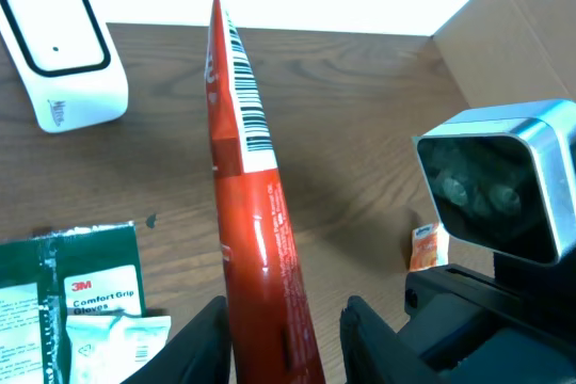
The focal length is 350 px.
Q1. Can you tell whether the packet at (270,319) is farther from the camera or closer to it than the green package at (32,282)?
A1. closer

Q2. is the robot's gripper to the right of the green package at (32,282)?
A2. yes

Q3. Which direction, right or left, gets the green package at (32,282) over to the packet at (270,319)?
A3. right

